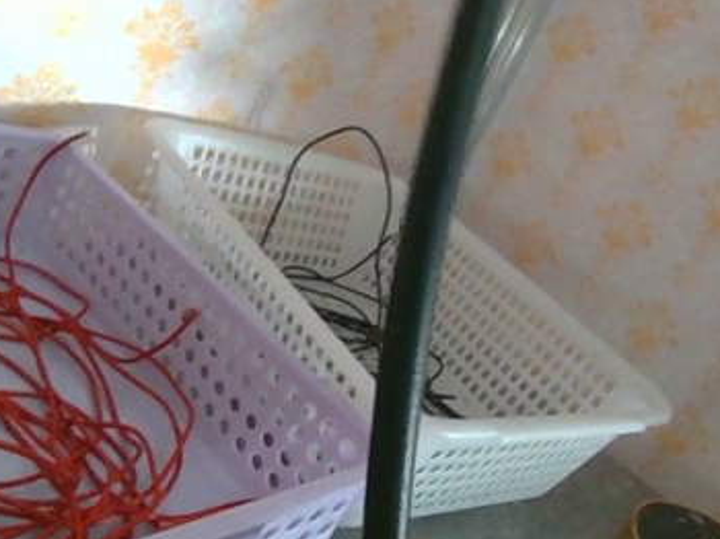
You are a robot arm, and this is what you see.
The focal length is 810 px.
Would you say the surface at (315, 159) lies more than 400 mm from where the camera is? yes
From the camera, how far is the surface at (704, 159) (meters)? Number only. 0.681
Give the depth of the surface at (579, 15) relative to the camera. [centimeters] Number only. 75.7
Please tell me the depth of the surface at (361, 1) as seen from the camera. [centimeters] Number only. 67.4
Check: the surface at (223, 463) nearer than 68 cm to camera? yes
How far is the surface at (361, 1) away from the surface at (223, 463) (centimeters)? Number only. 41.2
